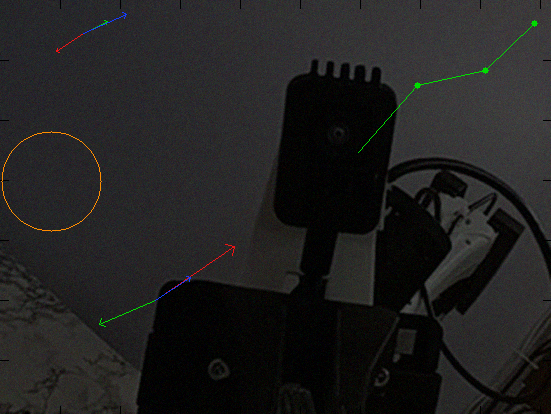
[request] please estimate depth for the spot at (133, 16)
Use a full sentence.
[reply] The spot at (133, 16) has a depth from the camera of 0.848m.
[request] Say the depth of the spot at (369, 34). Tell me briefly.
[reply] The camera is separated from the spot at (369, 34) by 0.839m.
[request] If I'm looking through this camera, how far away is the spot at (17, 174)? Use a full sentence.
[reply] From the look of it, the spot at (17, 174) is 0.850m from the camera.
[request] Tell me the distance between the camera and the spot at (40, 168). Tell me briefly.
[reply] The spot at (40, 168) lies at roughly 0.850m from the camera.
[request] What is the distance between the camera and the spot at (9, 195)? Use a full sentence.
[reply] The distance from the camera to the spot at (9, 195) comes out to 0.851m.
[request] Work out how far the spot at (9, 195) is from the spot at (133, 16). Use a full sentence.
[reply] Between the spot at (9, 195) and the spot at (133, 16), the distance is 0.342m.
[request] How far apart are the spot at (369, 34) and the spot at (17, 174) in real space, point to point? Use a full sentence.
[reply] The estimated distance from the spot at (17, 174) to the spot at (369, 34) is 0.580m.
